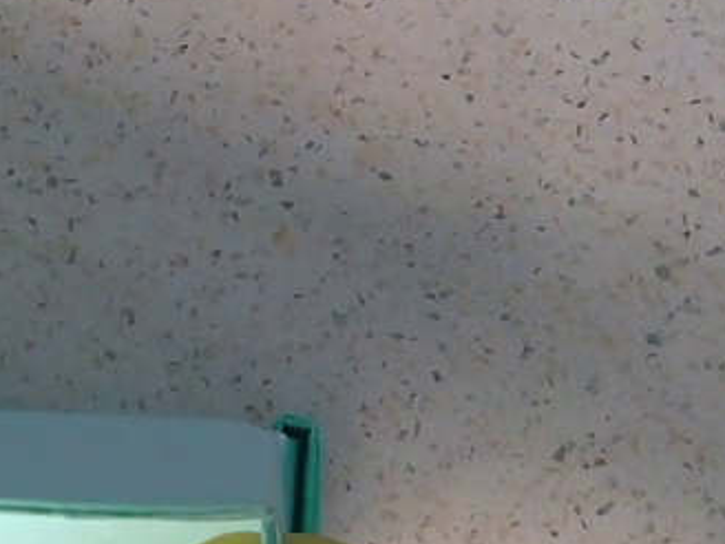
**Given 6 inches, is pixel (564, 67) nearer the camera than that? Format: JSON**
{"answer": false}

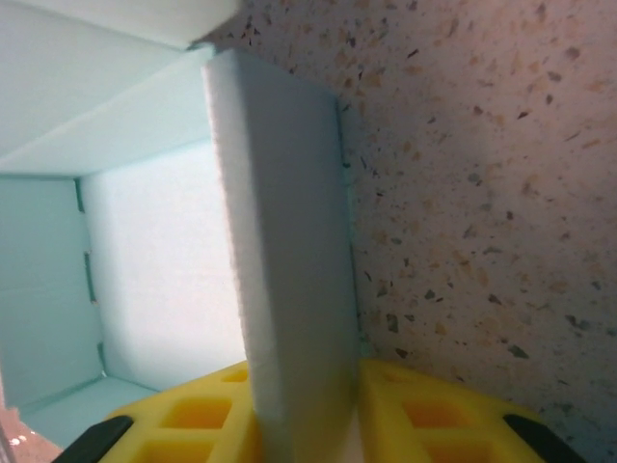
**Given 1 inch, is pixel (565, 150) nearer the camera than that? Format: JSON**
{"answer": false}

